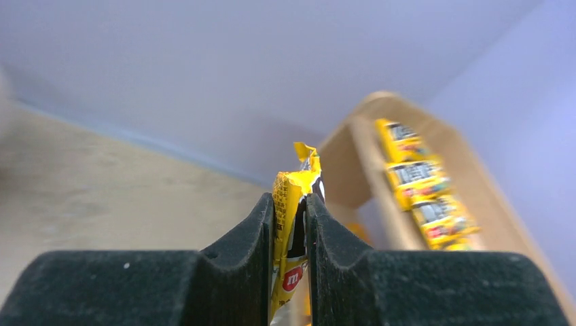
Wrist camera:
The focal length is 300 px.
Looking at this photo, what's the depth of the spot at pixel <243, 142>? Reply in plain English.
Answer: The spot at pixel <243, 142> appears at a camera distance of 757 mm.
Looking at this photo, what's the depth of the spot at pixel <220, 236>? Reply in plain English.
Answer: The spot at pixel <220, 236> appears at a camera distance of 681 mm.
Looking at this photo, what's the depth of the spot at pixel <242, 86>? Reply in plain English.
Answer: The spot at pixel <242, 86> appears at a camera distance of 641 mm.
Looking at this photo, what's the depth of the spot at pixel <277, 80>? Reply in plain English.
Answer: The spot at pixel <277, 80> appears at a camera distance of 635 mm.
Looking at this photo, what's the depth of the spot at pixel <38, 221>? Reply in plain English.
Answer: The spot at pixel <38, 221> appears at a camera distance of 501 mm.
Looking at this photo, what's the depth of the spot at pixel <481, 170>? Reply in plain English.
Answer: The spot at pixel <481, 170> appears at a camera distance of 438 mm.
